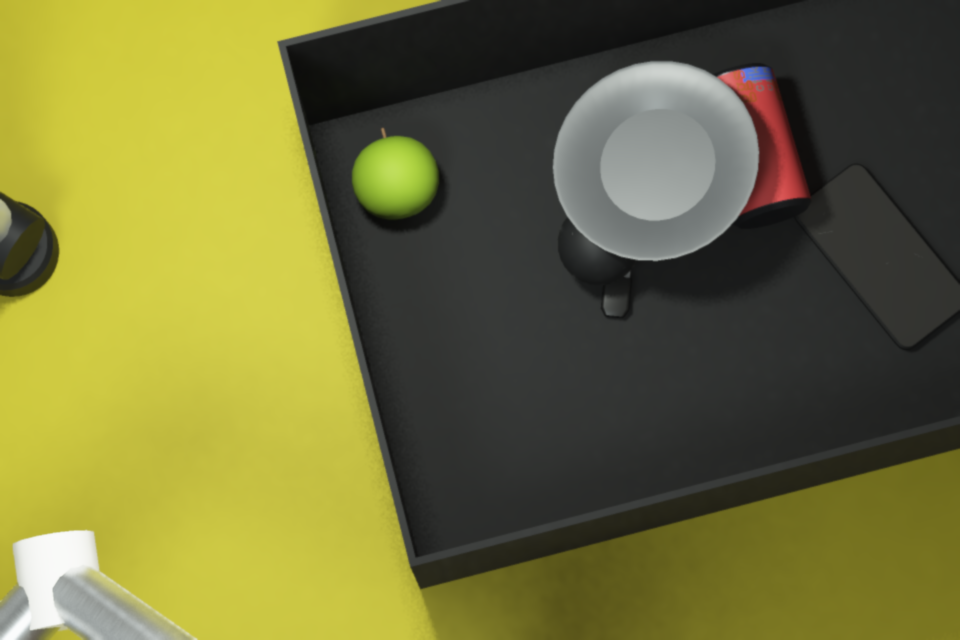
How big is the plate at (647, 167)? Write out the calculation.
True size ≈ 16.3 cm
Opposite edges: (582, 233), (729, 87)
Apparent size = √((729 − 582)² + (233 − 87)²) = 207 px
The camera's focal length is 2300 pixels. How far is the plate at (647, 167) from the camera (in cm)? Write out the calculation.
Distance = focal length × true size ÷ apparent size = 2300 × 16.3 ÷ 207 = 181.1 cm
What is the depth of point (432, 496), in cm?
185.1
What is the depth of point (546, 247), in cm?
188.9
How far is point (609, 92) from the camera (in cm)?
184.0
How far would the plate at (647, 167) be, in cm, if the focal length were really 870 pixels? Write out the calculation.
Distance = focal length × true size ÷ apparent size = 870 × 16.3 ÷ 207 = 68.5 cm
